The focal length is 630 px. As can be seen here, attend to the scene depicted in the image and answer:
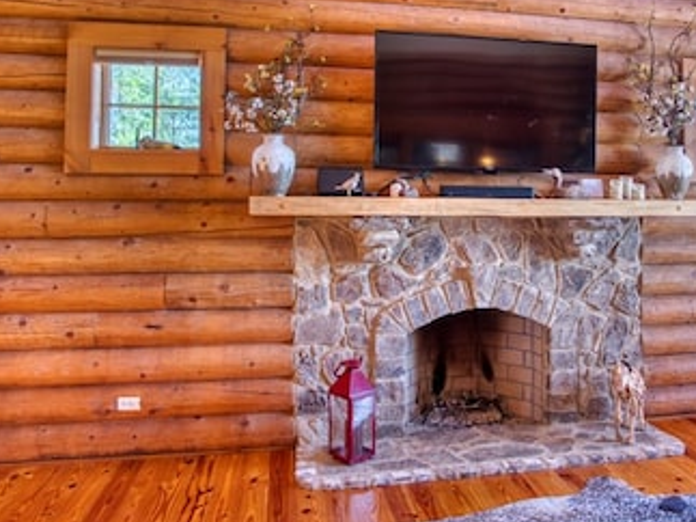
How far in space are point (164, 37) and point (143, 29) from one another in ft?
0.39

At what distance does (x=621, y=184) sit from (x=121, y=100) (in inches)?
117

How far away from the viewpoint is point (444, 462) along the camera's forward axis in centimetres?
340

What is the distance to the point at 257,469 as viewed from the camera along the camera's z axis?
11.8ft

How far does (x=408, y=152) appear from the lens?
3684 millimetres

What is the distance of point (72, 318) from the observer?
381 centimetres

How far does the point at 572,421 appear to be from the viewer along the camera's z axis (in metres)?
3.89

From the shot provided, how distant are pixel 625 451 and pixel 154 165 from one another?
3106mm

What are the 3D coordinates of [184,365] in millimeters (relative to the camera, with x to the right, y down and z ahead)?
(-890, 581, 3799)

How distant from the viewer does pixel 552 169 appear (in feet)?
12.3

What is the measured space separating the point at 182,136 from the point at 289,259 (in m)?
0.94

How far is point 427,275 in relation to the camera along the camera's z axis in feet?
12.4

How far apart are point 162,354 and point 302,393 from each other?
2.67 feet

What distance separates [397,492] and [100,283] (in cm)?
201

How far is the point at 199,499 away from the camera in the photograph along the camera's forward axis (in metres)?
3.27

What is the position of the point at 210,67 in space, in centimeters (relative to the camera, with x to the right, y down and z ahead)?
(-76, -111, 371)

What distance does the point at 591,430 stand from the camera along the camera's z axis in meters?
3.73

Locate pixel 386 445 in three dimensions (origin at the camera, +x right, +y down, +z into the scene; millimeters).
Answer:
(248, 1053, 3691)
